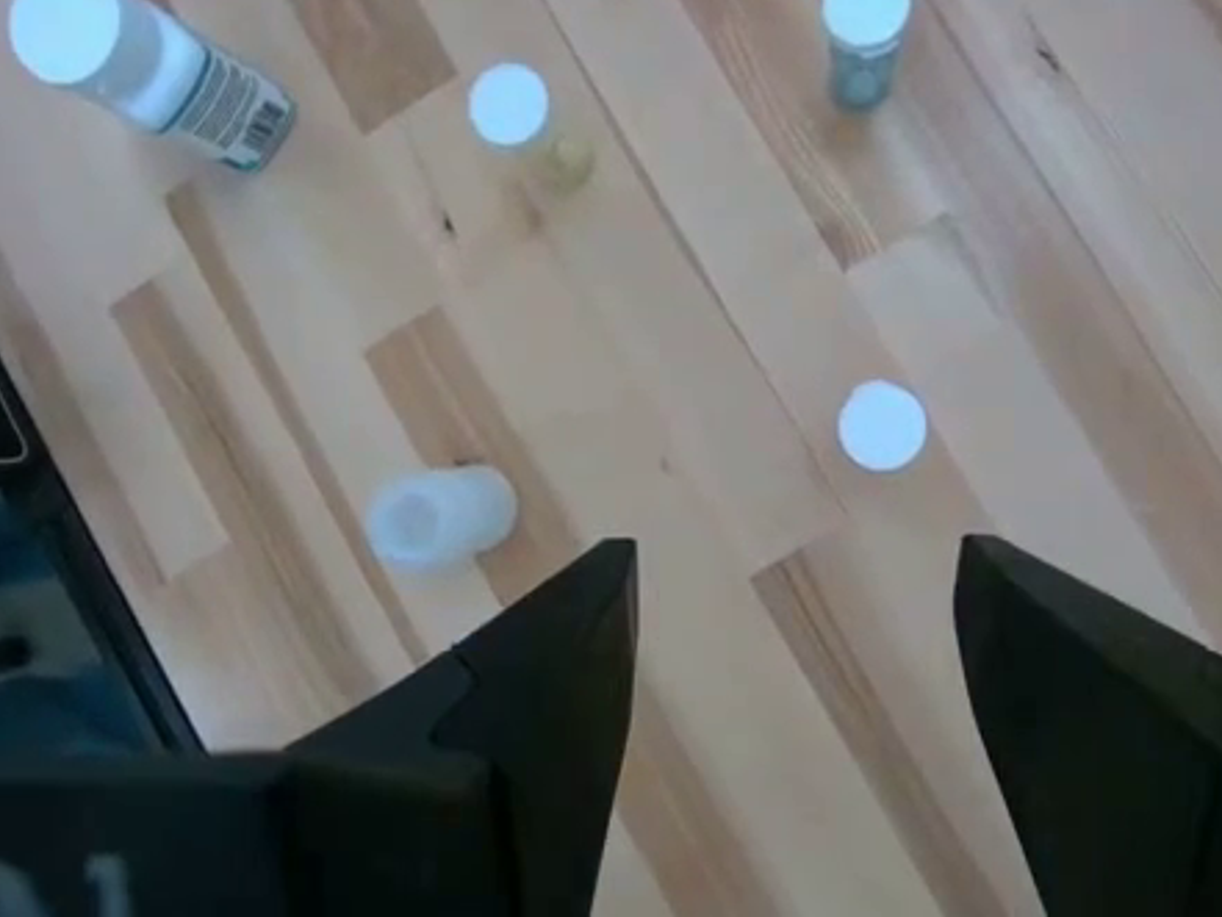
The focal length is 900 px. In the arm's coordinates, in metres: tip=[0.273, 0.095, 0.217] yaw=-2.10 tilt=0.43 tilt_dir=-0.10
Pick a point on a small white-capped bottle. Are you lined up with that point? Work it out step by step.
Small white-capped bottle: pixel (511, 95)
Where the gripper would land: (863, 494)
Offset right in the image ≈ -0.109 m
Offset up in the image ≈ 0.129 m
Image right, in the arm's axes = (cos(yaw), sin(yaw)) = (cos(-2.10), sin(-2.10)) = (-0.505, -0.863)
Image up, in the arm's axes = (-sin(yaw), cos(yaw)) = (0.863, -0.505)
Move = offset right × image right + offset up × image up = -0.109 × (-0.505, -0.863) + 0.129 × (0.863, -0.505) = (0.166, 0.029) m
Goal = tip + move = (0.273, 0.095) + (0.166, 0.029) = (0.439, 0.124) m
Distance to move = √(0.166² + 0.029²) = 0.169 m
Lined up (within 0.02 m)? 0.169 ≥ 0.02, so no
